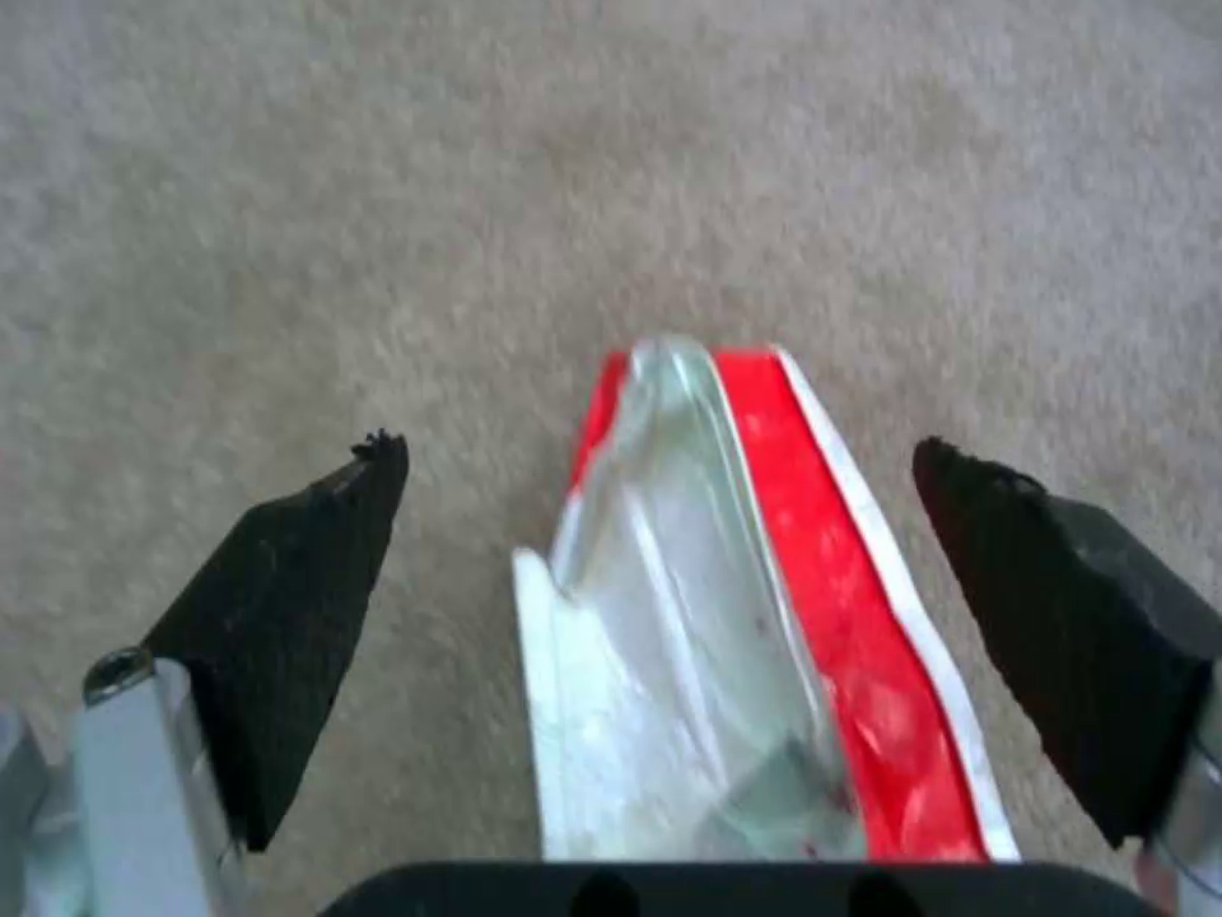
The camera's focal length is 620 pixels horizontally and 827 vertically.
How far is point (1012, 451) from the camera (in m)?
0.211
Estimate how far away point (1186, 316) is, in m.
0.255
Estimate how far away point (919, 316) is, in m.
0.235
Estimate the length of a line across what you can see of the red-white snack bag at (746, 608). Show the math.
True size ~ 9.9 cm
Edge pixels: (521, 633), (914, 590)
Apparent size = sqrt((914 - 521)**2 + (633 - 590)**2) = 395 px
